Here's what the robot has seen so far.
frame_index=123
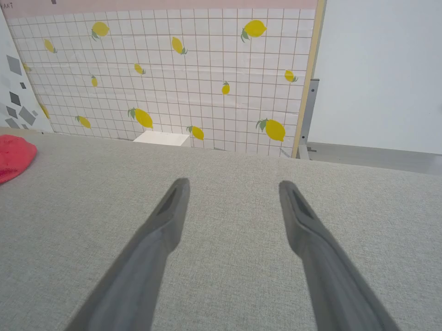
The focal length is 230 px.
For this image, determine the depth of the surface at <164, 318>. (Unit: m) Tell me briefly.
0.21 m.
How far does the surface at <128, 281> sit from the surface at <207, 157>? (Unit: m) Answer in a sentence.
The distance is about 0.39 m.
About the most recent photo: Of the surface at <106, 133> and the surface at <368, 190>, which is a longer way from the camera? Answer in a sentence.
The surface at <106, 133> is deeper.
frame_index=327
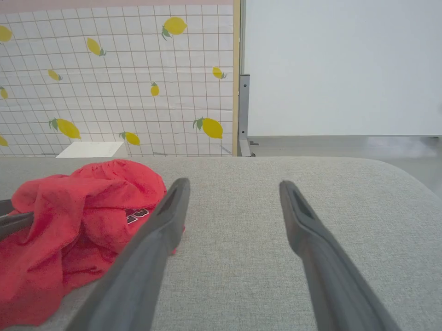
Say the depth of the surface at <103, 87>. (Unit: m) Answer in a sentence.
The camera is 0.85 m from the surface at <103, 87>.
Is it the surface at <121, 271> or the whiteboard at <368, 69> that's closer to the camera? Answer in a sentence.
That would be the surface at <121, 271>.
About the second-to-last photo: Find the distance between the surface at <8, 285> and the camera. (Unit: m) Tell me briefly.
Close to 0.23 m.
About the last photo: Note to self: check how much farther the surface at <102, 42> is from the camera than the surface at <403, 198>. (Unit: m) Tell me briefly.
By about 0.43 m.
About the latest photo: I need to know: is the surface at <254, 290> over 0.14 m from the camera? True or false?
True.
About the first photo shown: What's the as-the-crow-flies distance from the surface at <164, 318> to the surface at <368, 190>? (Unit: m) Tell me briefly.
Just about 0.33 m.
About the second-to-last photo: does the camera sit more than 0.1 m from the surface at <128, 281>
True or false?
False.
